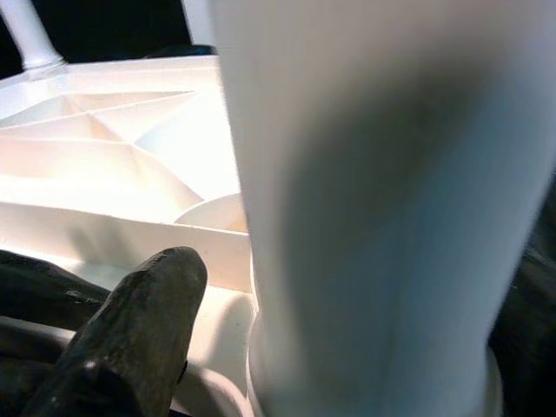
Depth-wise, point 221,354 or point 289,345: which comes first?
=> Point 289,345
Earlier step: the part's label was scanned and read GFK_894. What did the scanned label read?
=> GFK_894
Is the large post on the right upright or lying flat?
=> The large post is upright.
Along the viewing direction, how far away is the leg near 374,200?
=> 1.9 inches
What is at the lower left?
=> A dark gripper finger
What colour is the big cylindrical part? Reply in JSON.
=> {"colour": "white"}
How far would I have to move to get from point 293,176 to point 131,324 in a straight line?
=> 1.6 inches
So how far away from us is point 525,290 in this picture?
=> 2.5 inches
